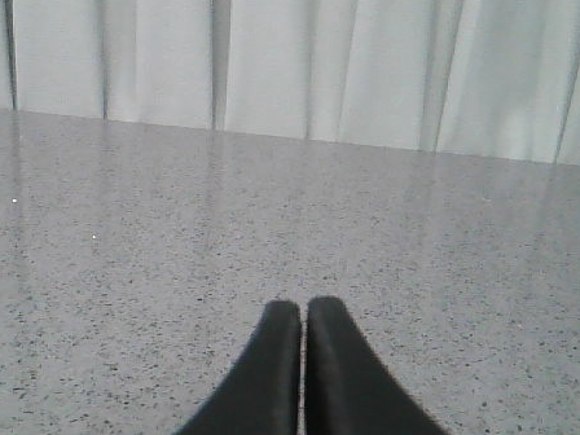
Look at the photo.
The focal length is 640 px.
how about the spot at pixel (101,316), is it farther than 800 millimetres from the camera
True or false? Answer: false
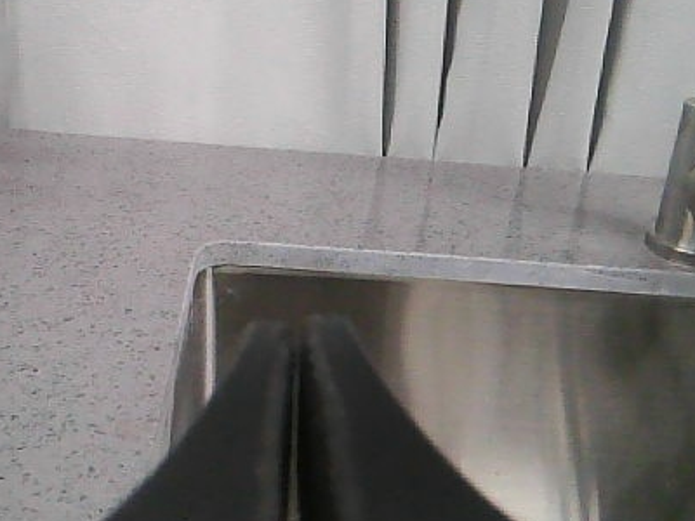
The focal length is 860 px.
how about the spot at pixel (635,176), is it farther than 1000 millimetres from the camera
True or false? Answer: false
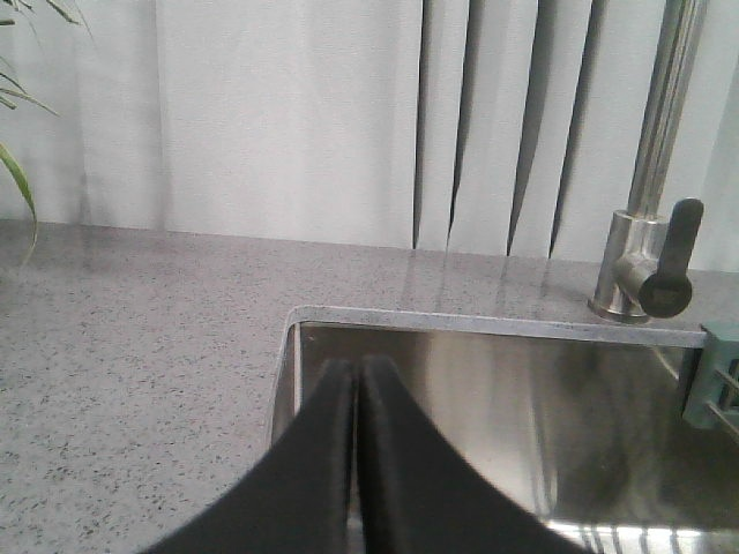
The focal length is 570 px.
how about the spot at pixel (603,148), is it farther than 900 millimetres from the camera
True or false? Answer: false
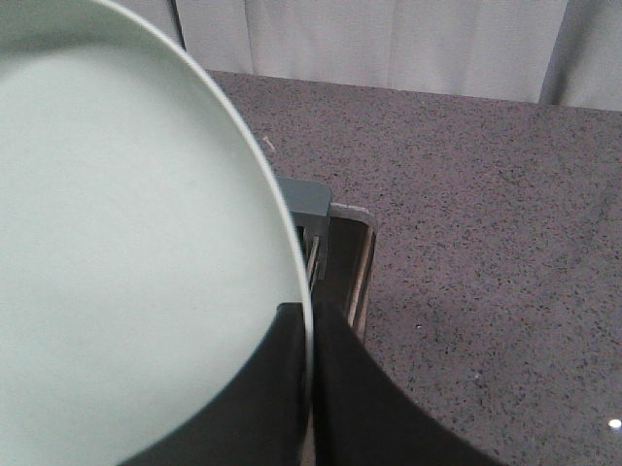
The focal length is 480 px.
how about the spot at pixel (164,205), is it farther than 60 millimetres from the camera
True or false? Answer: true
